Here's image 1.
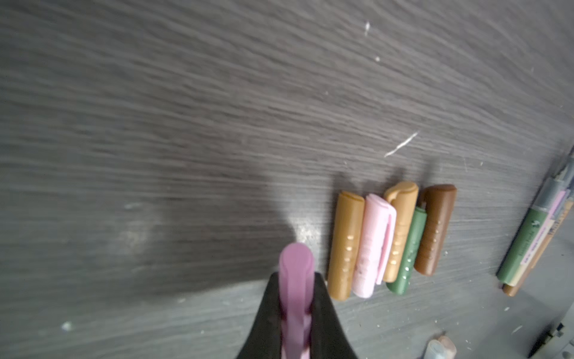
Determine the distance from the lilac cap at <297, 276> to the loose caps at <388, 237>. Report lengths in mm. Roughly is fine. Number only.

64

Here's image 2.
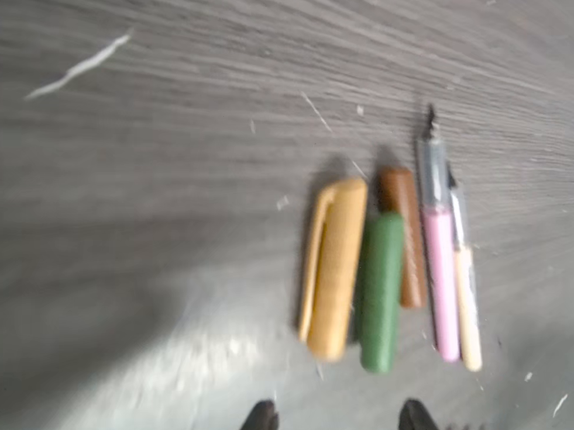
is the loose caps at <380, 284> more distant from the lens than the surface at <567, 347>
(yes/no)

no

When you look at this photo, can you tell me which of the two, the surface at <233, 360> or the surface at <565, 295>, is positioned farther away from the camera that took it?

surface at <565, 295>

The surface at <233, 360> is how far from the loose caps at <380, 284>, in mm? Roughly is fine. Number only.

57

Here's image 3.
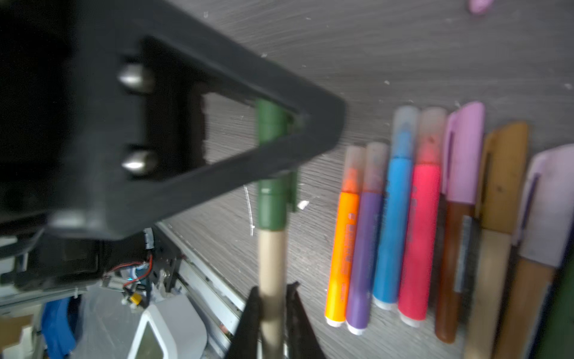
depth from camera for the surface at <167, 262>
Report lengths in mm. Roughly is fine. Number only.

308

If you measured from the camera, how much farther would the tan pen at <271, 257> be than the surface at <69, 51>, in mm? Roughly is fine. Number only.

24

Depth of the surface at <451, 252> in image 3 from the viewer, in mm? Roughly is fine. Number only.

121

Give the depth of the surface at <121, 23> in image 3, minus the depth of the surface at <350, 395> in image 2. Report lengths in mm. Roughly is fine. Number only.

-116

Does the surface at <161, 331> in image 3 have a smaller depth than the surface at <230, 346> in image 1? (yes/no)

no

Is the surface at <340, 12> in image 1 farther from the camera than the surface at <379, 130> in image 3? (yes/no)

no

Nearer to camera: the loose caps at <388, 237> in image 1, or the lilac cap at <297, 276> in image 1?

lilac cap

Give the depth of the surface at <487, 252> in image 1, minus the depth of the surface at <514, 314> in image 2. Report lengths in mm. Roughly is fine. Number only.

-55

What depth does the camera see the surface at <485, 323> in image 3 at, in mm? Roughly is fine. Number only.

111

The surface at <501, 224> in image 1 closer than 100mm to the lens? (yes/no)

no

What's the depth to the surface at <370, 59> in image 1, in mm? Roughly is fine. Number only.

87

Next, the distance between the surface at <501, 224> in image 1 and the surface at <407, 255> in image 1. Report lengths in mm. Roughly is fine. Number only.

141

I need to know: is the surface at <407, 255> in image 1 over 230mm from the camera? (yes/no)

no

